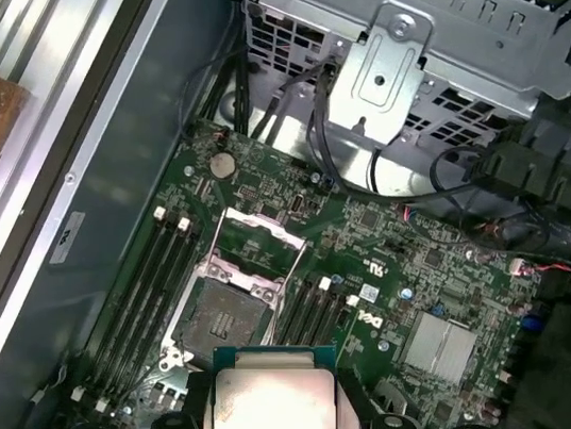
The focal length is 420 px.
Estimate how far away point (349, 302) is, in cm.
30.9
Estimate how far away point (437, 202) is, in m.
0.34
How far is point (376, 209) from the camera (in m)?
0.33
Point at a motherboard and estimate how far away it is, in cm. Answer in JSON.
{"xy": [250, 252], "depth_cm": 33.1}
